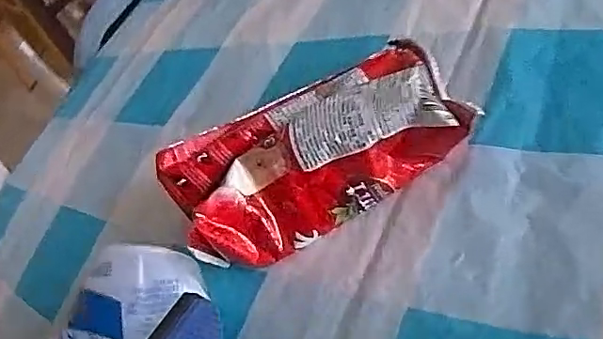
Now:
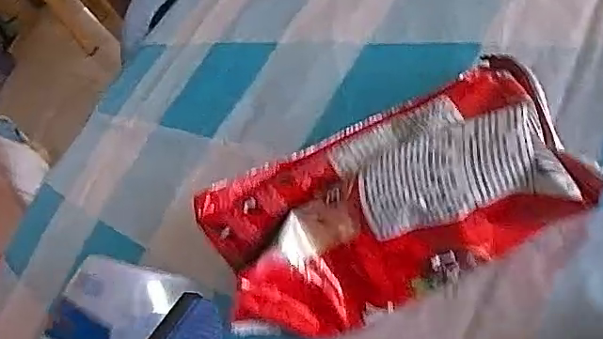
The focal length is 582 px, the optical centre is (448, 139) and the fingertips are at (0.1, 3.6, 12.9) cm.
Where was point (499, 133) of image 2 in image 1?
[396, 85]
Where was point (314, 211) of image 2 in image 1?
[254, 156]
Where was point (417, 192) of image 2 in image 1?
[333, 131]
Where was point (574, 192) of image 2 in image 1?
[452, 121]
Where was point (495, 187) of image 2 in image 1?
[393, 123]
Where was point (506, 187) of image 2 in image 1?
[401, 122]
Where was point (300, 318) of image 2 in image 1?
[242, 246]
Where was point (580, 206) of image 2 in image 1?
[458, 132]
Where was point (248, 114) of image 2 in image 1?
[196, 104]
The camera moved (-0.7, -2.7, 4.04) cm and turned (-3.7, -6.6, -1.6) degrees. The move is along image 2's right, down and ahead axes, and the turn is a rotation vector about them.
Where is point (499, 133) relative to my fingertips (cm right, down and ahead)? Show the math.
Same point in image 1: (396, 85)
Lens distortion: small
With the camera's turn undone = (396, 85) rotated by (3.7, 6.6, 1.6) degrees = (465, 47)
Shift in y = 47 - 133 = -86 px
Pixels from centre = 47 - 139 = -92 px
Depth = (focal length * move down - pixels from centre * move ahead) / shift = (582 * (-2.7) - (-92) * 4.04) / (-86) = (-1571.4 - (-371.68)) / (-86) = -1199.72 / (-86) = 14.0 cm
Right of the camera = (x - centre x) * depth / focal length = (499 - 448) * 14.0 / 582 = 1.2 cm
Down from the camera = (y - centre y) * depth / focal length = (133 - 139) * 14.0 / 582 = -0.1 cm
Offset = (right, down, depth) - fingertips = (1.2, -0.1, 14.0) - (0.1, 3.6, 12.9) = (1.1, -3.7, 1.1) cm
Would the fingertips close on that exact spot? no
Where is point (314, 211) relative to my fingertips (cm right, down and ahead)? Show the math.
Same point in image 1: (254, 156)
Lens distortion: small
With the camera's turn undone = (254, 156) rotated by (3.7, 6.6, 1.6) degrees = (326, 114)
Shift in y = 114 - 211 = -97 px
Pixels from centre = 114 - 139 = -25 px
Depth = (focal length * move down - pixels from centre * move ahead) / shift = (582 * (-2.7) - (-25) * 4.04) / (-97) = (-1571.4 - (-101)) / (-97) = -1470.4 / (-97) = 15.2 cm
Right of the camera = (x - centre x) * depth / focal length = (314 - 448) * 15.2 / 582 = -3.5 cm
Down from the camera = (y - centre y) * depth / focal length = (211 - 139) * 15.2 / 582 = 1.9 cm
Offset = (right, down, depth) - fingertips = (-3.5, 1.9, 15.2) - (0.1, 3.6, 12.9) = (-3.6, -1.7, 2.3) cm
Would the fingertips close on that exact spot? no
